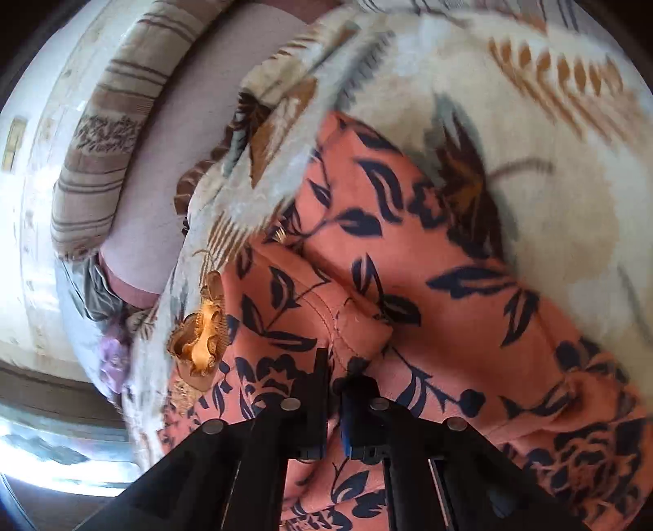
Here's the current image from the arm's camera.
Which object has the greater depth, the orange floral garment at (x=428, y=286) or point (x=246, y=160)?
point (x=246, y=160)
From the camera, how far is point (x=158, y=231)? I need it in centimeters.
36.5
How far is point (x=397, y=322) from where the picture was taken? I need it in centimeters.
10.6
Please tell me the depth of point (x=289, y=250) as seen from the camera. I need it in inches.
5.6
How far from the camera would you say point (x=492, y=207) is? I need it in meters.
0.098
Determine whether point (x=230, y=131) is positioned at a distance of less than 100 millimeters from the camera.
nope
